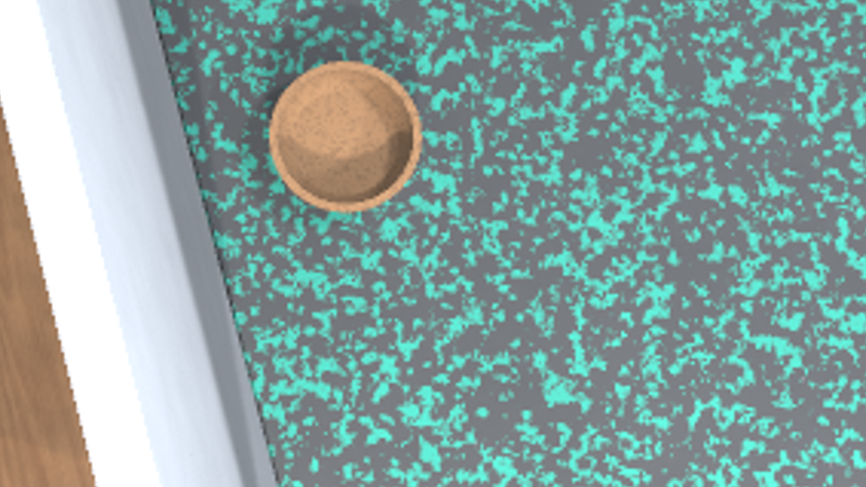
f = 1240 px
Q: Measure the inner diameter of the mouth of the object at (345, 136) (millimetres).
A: 78 millimetres
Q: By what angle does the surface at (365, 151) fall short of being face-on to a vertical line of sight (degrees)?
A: 0 deg
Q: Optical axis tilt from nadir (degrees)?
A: 8 deg
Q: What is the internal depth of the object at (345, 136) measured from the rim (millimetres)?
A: 21 millimetres
